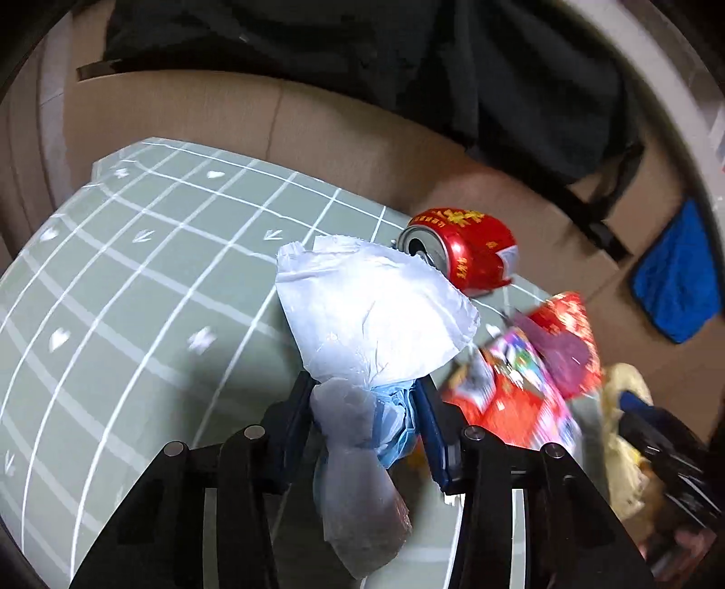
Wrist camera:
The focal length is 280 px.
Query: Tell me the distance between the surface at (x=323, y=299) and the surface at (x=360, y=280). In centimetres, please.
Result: 1.7
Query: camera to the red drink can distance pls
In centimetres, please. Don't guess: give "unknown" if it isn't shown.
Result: 17.6
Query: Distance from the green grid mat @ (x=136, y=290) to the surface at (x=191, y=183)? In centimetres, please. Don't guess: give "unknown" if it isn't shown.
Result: 12.1
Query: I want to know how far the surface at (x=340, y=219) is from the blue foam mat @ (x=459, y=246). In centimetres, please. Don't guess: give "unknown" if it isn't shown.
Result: unknown
